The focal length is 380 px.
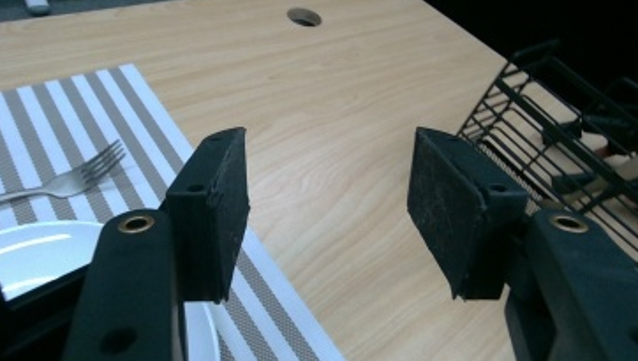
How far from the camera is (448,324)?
0.963 feet

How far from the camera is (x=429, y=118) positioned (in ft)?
1.470

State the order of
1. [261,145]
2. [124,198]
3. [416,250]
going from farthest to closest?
[261,145], [416,250], [124,198]

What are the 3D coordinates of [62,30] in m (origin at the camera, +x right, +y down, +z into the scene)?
(-0.277, -0.162, 0.398)

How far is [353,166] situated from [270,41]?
212 millimetres

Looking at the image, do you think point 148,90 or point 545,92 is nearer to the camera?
point 148,90

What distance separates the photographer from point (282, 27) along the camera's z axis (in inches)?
19.65

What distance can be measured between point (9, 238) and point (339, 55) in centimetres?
38.9

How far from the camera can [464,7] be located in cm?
124.1

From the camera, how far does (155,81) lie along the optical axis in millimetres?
382

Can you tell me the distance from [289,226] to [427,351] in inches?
5.39

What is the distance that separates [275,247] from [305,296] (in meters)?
0.044

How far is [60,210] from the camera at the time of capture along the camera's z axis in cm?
27.4

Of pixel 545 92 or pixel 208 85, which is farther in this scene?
pixel 545 92

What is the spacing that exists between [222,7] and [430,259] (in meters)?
0.407

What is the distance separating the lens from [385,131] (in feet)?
1.365

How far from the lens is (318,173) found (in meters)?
0.355

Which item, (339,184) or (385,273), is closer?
(385,273)

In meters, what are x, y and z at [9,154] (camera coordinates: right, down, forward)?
(-0.245, -0.021, 0.293)

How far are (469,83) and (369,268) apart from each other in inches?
13.12

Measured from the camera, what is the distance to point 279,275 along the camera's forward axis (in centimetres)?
28.4

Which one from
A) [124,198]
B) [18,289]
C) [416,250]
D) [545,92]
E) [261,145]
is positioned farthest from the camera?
[545,92]

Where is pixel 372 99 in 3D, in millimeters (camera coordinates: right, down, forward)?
(62, -94, 445)
